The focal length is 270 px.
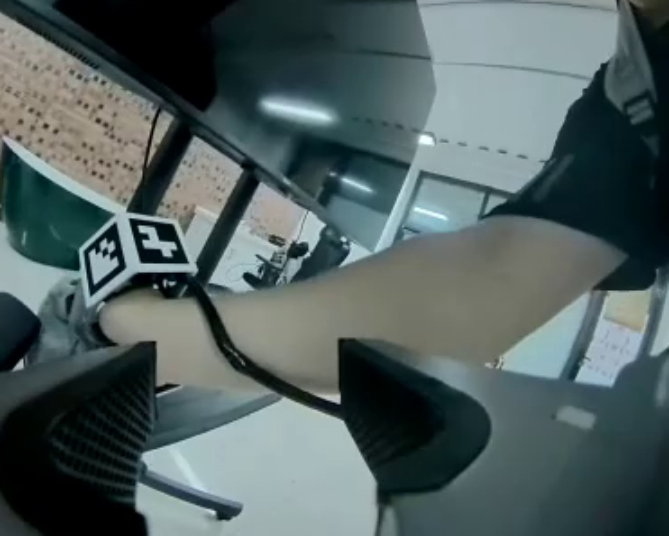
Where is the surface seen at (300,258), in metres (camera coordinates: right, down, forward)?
(-0.275, -0.070, 2.237)

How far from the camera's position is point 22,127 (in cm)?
98.6

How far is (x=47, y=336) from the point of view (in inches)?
8.05

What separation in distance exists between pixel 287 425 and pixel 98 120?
8.897 ft

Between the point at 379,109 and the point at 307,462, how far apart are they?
158.5 centimetres

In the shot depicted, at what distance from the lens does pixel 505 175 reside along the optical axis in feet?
11.074

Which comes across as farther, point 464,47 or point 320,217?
point 464,47

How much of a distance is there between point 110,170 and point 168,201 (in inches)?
27.39

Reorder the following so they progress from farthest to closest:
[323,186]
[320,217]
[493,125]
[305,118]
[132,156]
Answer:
1. [493,125]
2. [132,156]
3. [320,217]
4. [323,186]
5. [305,118]

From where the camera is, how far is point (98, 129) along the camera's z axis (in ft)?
4.942

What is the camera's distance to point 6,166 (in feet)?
2.616

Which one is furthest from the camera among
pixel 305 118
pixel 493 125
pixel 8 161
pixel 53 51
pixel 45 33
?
pixel 493 125

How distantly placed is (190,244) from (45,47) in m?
2.326

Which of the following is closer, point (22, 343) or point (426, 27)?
point (22, 343)

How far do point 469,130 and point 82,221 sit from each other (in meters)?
3.947

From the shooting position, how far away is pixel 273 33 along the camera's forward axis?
0.290 m

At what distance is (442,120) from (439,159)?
823 millimetres

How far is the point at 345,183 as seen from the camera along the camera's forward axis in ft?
2.099

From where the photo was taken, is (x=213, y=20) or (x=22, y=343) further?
(x=213, y=20)

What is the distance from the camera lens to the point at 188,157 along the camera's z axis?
93.24 inches

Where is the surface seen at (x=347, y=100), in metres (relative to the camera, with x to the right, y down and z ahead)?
(0.041, -0.341, 0.507)

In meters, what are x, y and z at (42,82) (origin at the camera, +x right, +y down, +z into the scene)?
(-2.104, -1.331, 0.954)

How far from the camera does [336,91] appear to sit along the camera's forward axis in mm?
464
